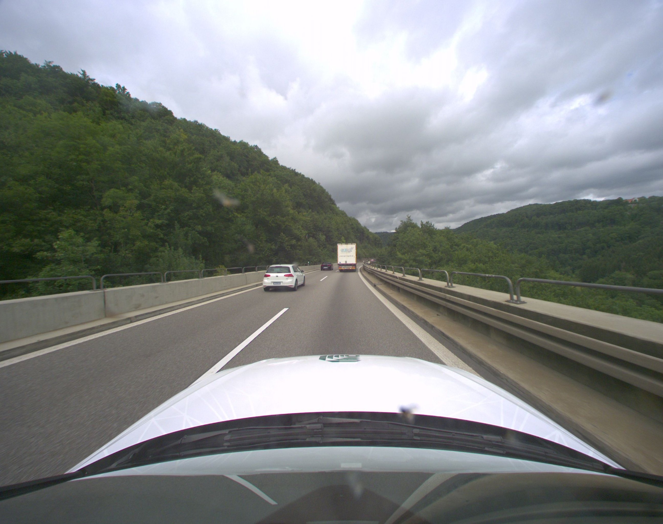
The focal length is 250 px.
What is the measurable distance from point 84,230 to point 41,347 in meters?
23.7

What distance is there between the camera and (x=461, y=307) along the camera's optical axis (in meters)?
5.18

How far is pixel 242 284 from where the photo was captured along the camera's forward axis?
1529 centimetres

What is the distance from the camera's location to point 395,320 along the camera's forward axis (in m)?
6.47

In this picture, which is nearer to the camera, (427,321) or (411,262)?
(427,321)

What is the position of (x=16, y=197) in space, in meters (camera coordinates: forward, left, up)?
(18.23, 23.46, 4.53)

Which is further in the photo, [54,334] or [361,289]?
[361,289]

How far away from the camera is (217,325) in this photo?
5975 mm

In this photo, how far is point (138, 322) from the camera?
253 inches

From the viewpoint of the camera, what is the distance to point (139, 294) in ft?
24.9

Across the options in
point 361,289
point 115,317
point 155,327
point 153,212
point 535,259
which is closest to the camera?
point 155,327

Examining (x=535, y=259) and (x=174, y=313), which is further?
(x=535, y=259)

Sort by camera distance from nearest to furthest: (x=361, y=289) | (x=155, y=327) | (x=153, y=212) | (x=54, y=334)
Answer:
1. (x=54, y=334)
2. (x=155, y=327)
3. (x=361, y=289)
4. (x=153, y=212)

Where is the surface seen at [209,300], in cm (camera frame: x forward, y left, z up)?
(1005, 515, -159)

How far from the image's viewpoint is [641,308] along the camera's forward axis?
4168 cm

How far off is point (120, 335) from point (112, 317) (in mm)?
1525

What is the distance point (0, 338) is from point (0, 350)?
0.70m

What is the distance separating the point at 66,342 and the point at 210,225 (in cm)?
2742

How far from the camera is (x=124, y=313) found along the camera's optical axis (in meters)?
6.94

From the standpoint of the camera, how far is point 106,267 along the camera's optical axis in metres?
20.4

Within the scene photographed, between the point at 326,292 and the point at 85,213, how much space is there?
2526 centimetres

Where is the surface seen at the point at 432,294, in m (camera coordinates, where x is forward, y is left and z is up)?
(6.92, -2.68, -0.95)

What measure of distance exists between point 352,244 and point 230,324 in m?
27.6
